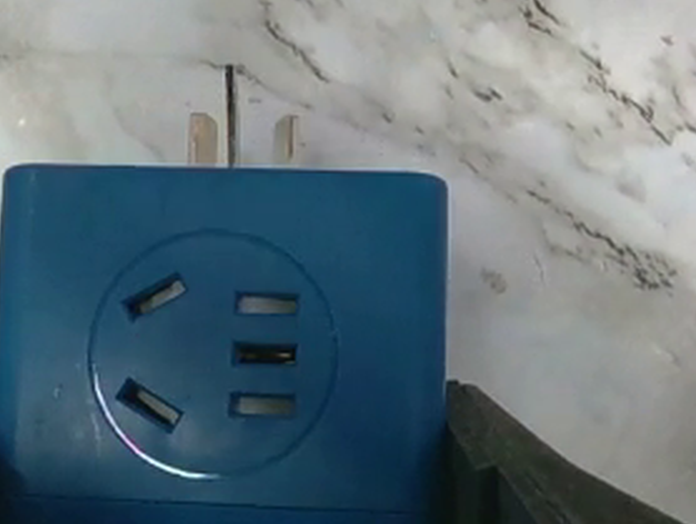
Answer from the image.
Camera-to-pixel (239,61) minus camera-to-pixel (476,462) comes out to 84 millimeters.
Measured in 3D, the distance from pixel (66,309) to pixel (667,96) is 119 millimeters.
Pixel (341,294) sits 123 millimeters from the camera.
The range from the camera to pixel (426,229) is 125 millimeters.
